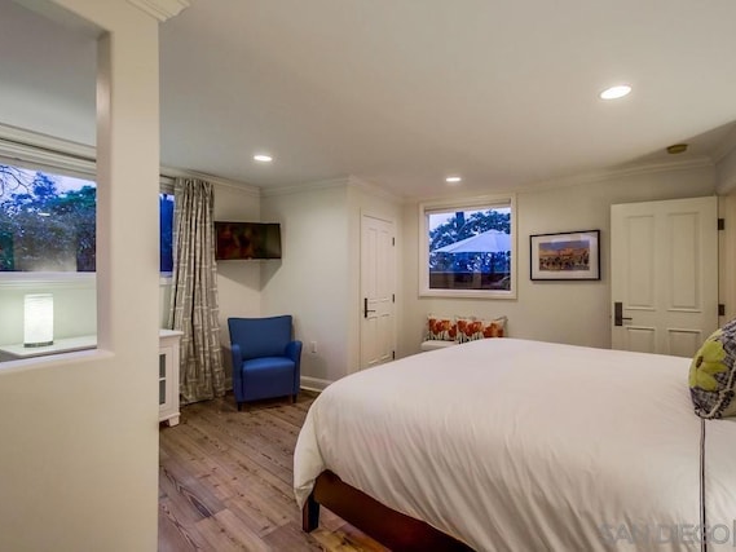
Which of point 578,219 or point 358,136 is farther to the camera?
point 578,219

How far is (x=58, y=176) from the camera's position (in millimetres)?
3169

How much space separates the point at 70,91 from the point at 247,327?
2.38 m

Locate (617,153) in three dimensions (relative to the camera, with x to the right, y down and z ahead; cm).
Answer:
(215, -105, 306)

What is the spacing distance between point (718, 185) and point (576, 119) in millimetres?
1820

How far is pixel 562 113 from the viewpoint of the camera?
232 cm

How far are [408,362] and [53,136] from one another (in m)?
3.18

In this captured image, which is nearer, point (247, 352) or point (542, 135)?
point (542, 135)

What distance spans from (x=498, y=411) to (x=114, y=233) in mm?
1529

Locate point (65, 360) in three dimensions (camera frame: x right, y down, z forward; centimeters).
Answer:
(-95, 27, 121)

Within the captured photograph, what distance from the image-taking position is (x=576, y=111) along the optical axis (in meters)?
2.30

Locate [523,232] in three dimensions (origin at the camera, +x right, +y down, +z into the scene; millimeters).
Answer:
(1813, -512, 4206)

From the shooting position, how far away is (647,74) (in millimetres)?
1851

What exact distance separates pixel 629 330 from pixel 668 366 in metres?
1.54

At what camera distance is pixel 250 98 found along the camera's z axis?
2.25 m

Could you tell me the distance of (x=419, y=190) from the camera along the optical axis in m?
4.52

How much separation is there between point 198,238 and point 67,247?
1.02m

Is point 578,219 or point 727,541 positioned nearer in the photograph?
point 727,541

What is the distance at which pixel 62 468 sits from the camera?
120 centimetres

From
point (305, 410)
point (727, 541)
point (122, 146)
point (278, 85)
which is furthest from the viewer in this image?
point (305, 410)

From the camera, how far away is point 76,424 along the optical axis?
4.01 ft

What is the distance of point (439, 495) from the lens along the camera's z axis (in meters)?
1.34

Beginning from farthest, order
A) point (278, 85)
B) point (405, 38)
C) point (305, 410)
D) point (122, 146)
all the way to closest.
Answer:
point (305, 410) > point (278, 85) > point (405, 38) > point (122, 146)
